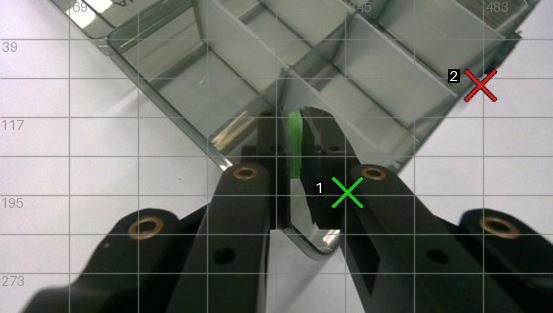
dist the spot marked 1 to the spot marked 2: 0.167 metres
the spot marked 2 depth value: 0.187 metres
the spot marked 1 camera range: 0.081 metres
